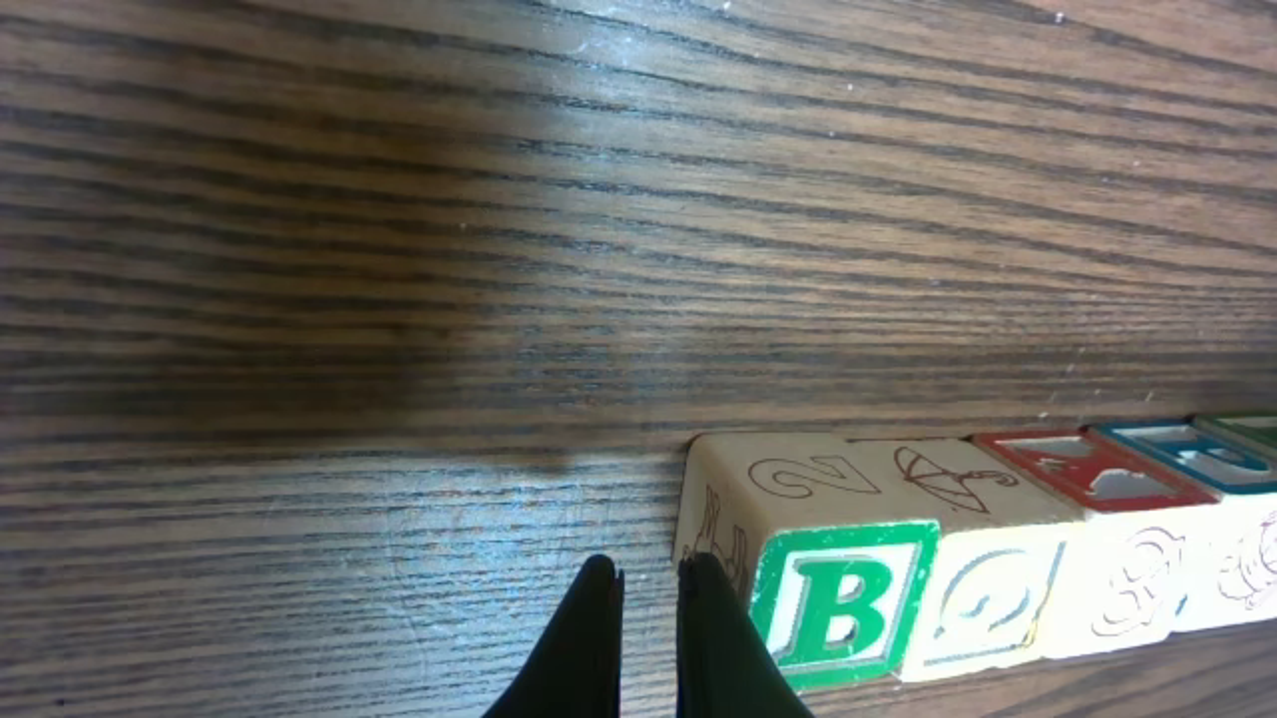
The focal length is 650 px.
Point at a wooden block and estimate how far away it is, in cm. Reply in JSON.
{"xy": [823, 509], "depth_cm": 9.4}
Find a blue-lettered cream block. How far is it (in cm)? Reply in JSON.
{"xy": [1230, 597], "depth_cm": 12.2}
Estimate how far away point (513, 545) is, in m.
0.113
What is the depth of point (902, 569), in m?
0.098
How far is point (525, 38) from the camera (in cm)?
8.7
